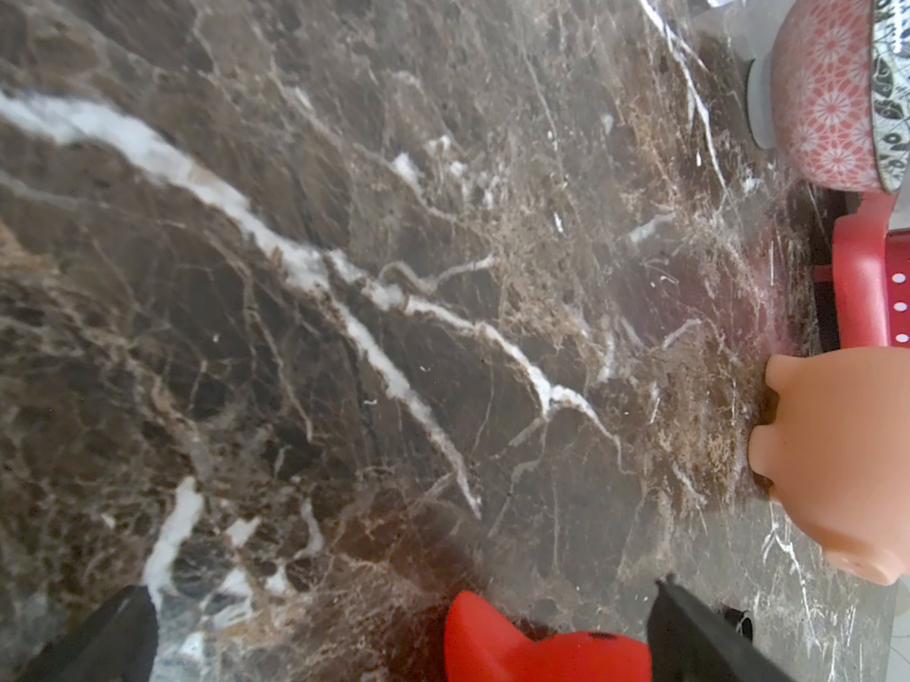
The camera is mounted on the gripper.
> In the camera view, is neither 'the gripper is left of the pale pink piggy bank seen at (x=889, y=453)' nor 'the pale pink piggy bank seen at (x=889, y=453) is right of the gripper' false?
yes
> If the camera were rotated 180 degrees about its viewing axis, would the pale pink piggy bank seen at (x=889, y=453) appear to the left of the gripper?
yes
